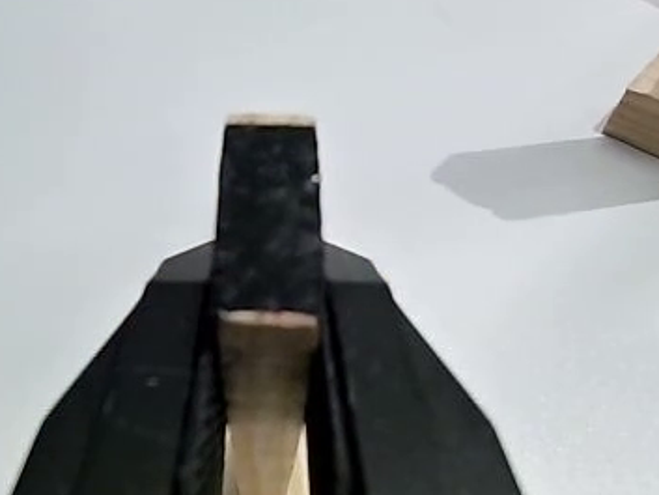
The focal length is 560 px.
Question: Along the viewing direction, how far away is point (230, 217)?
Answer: 0.071 m

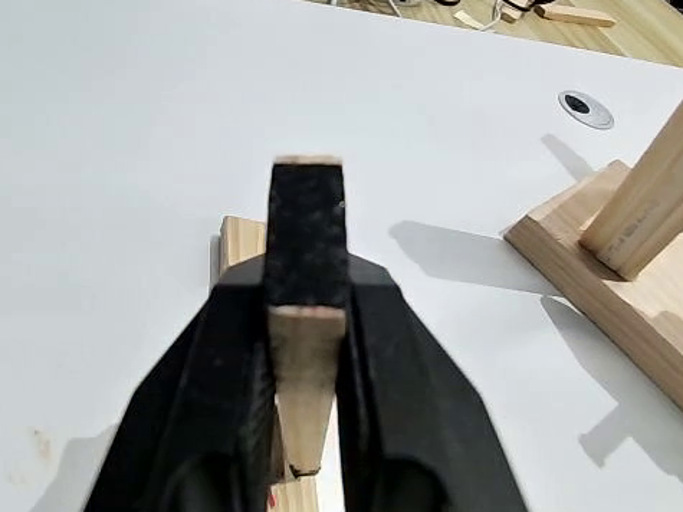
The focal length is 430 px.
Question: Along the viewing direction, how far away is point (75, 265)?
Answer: 0.219 m

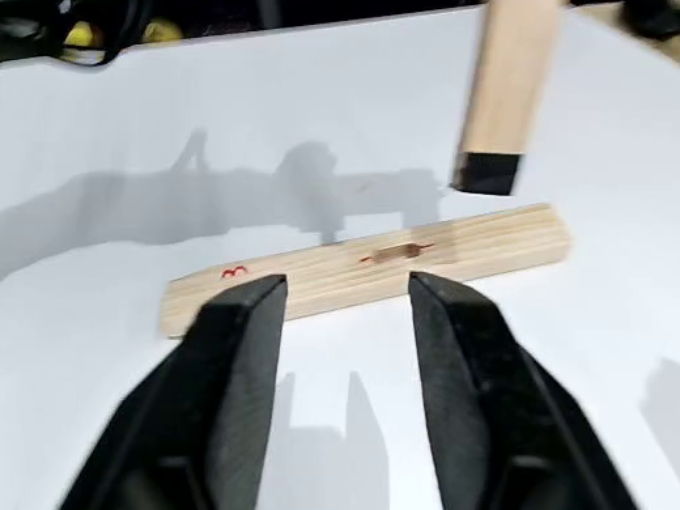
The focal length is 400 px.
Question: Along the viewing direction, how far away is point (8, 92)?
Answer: 0.394 m

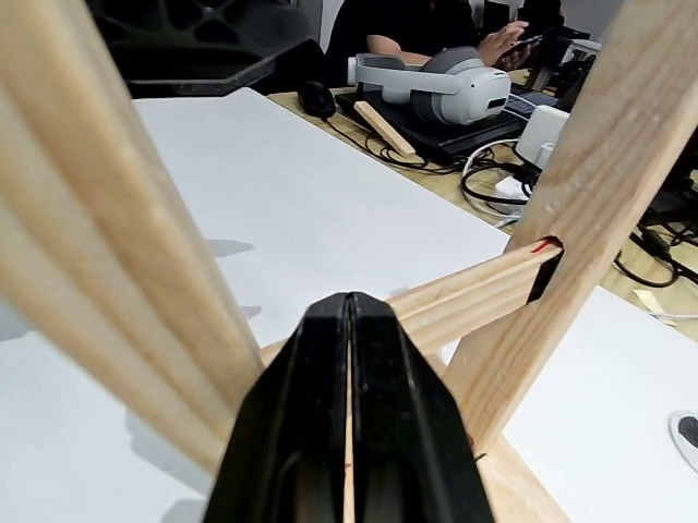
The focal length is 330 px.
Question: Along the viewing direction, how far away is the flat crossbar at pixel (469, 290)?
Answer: 0.124 m

